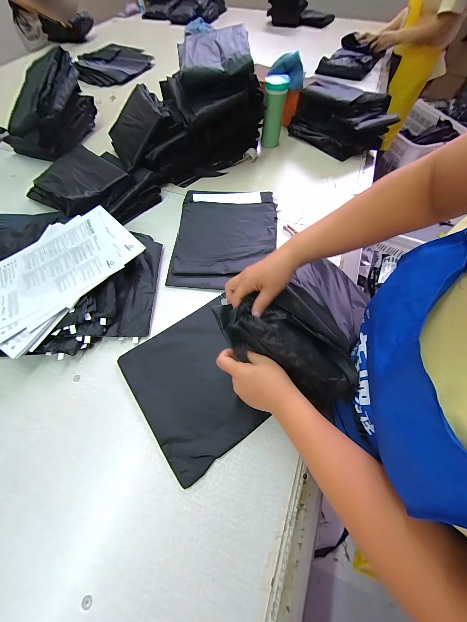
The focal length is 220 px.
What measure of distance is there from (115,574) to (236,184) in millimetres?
932

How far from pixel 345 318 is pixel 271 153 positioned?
76.9 centimetres

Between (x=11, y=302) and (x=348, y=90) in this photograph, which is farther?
(x=348, y=90)

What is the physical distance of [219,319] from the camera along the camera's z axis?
0.380 metres

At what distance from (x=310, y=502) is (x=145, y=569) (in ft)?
0.881

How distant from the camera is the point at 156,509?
35.8cm

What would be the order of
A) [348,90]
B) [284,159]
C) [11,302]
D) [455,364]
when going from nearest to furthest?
[455,364] < [11,302] < [284,159] < [348,90]

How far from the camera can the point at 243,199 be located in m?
0.706

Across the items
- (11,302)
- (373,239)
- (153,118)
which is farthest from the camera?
(153,118)

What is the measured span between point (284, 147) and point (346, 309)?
2.603 ft

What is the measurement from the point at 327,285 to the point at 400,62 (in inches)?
79.84

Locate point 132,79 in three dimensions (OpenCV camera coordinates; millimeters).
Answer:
(-517, -1181, 1135)

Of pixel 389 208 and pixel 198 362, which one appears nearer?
pixel 389 208

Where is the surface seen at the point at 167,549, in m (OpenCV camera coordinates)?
(-0.101, 0.365, 0.340)

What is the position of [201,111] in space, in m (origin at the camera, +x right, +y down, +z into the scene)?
(-0.094, -0.578, 0.643)

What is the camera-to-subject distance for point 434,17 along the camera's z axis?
4.385 feet

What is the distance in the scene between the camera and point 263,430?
0.407 m

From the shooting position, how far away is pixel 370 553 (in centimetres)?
21.5

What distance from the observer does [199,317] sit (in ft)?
1.703

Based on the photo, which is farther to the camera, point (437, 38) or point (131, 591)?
point (437, 38)

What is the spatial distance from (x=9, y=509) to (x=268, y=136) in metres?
1.269

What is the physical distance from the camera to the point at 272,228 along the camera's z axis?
64.0 centimetres

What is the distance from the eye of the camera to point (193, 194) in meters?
0.691
